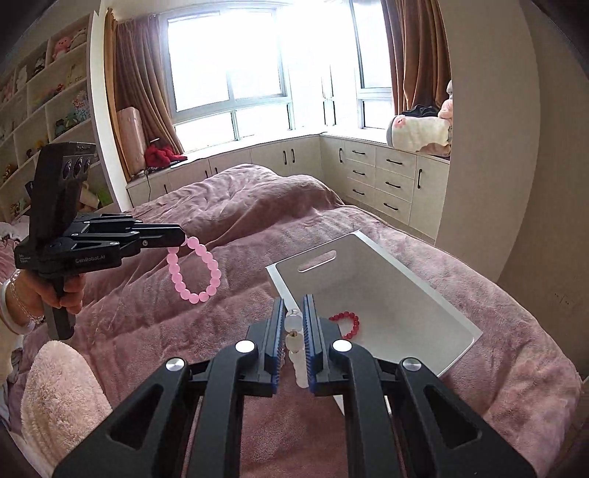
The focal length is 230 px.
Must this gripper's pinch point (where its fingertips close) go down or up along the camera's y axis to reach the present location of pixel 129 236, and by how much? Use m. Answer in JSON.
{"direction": "up", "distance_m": 0.043}

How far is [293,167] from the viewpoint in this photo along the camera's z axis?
2028 mm

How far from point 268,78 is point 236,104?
51.4 centimetres

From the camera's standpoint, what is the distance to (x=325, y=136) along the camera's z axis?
1935 mm

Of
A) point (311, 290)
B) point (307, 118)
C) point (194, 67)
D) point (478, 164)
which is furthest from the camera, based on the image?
point (307, 118)

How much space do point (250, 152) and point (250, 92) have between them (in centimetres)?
94.3

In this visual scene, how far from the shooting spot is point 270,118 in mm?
2338

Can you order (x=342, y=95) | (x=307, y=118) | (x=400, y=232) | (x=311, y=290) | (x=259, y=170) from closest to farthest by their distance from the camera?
(x=311, y=290), (x=400, y=232), (x=259, y=170), (x=342, y=95), (x=307, y=118)

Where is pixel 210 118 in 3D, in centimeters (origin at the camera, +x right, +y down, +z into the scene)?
(-89.1, -133.3, 200.1)

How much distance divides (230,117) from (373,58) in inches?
65.19

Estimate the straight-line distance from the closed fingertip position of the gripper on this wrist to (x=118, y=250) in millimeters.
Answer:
140

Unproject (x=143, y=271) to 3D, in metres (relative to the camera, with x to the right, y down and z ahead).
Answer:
(-0.415, 0.073, 0.519)

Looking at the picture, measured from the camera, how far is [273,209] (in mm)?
677

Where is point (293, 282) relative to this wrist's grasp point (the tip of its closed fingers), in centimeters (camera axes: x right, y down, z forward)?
(-0.2, 3.3, 28.2)

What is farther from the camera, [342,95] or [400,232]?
[342,95]

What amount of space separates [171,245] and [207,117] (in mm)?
2379

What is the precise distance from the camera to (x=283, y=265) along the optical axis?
15.30 inches

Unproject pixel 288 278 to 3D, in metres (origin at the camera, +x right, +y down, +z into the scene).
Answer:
(-0.010, 0.060, 0.404)

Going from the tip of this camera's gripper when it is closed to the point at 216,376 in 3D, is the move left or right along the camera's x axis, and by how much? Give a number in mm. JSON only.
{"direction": "left", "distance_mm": 25}

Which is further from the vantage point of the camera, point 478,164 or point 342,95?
point 342,95

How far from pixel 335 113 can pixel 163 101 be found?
2.069 metres

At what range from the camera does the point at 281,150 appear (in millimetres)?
1904

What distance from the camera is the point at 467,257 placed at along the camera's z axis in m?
0.812

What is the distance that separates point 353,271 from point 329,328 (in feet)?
1.225

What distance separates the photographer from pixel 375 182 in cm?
163.3

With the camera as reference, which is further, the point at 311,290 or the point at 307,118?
the point at 307,118

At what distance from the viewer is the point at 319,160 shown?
213.1 cm
